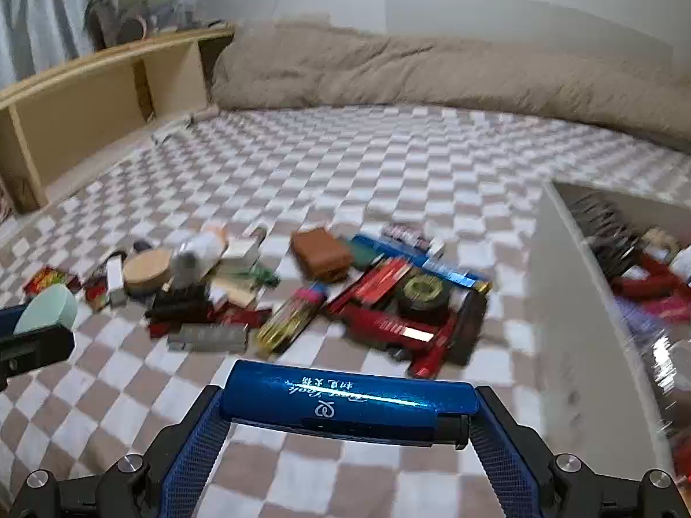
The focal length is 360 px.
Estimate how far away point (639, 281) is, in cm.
19.9
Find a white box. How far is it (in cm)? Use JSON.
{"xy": [601, 413], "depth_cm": 13.6}
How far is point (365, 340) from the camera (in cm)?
29.9
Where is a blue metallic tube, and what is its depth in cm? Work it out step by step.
Location: (302, 400)
Edges: (346, 438), (352, 373)
Apparent span = √((352 - 346)² + (438 - 373)²) = 65 px
Physical span ≈ 2.0 cm
Depth = focal length × physical span / apparent span = 360 × 2.0 / 65 = 11.1 cm
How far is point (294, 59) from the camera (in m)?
0.906
